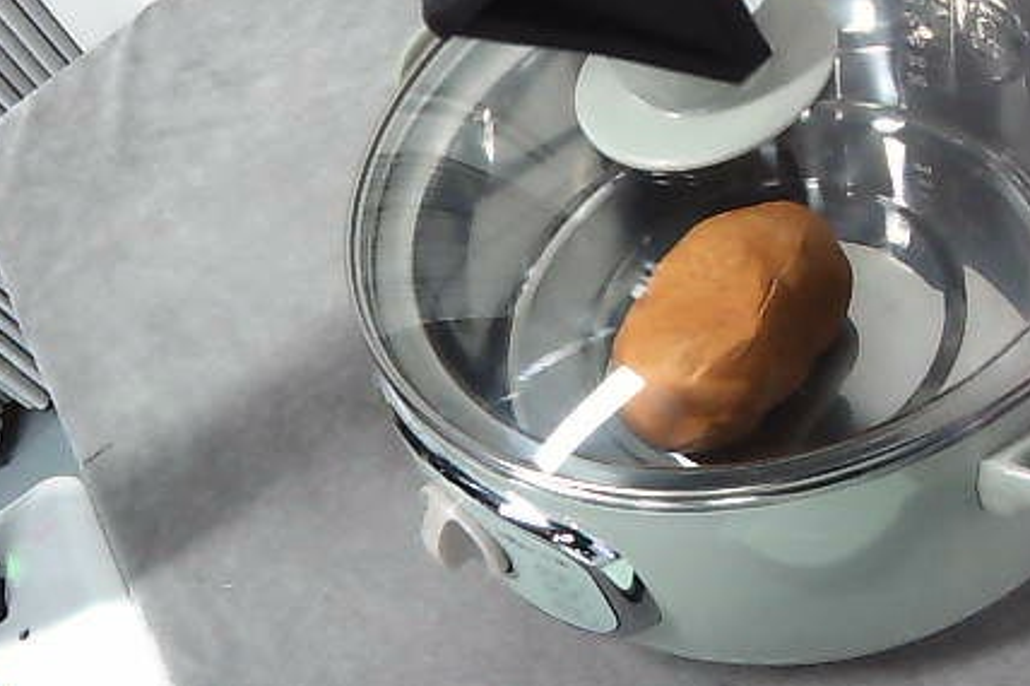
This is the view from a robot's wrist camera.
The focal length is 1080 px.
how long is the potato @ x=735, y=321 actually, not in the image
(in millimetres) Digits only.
88
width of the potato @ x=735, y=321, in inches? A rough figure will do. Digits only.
2
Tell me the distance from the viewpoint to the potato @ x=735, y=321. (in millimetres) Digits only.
333
